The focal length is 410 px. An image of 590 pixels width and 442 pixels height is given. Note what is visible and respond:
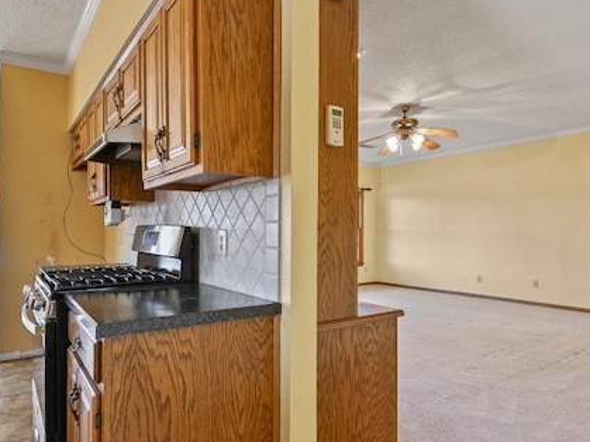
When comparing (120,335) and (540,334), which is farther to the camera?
(540,334)

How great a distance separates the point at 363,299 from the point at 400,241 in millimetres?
2111

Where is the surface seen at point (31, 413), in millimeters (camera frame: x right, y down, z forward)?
(-1675, 1224, 2530)

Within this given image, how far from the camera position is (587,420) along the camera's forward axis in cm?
246

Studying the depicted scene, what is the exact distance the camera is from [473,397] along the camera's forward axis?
2789 mm

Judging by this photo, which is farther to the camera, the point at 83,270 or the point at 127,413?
the point at 83,270

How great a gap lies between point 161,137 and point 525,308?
20.2ft

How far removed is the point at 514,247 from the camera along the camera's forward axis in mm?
6724

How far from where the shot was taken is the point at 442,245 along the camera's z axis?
25.5 ft

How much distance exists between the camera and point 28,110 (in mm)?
3937

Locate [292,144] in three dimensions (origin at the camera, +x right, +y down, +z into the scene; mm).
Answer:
(-11, -269, 1485)

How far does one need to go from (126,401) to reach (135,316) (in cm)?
25

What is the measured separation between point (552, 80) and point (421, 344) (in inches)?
116

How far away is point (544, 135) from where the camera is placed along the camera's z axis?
640cm

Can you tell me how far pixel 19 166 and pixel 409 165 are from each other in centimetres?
671

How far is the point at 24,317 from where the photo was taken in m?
2.28

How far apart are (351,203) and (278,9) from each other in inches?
30.8

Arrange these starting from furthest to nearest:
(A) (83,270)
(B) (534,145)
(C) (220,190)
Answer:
1. (B) (534,145)
2. (A) (83,270)
3. (C) (220,190)

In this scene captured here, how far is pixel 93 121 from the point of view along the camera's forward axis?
318 cm

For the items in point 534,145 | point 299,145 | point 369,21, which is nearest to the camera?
point 299,145

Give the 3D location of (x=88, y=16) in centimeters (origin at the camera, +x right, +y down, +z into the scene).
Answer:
(-158, -155, 321)

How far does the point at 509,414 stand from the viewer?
2.53 metres
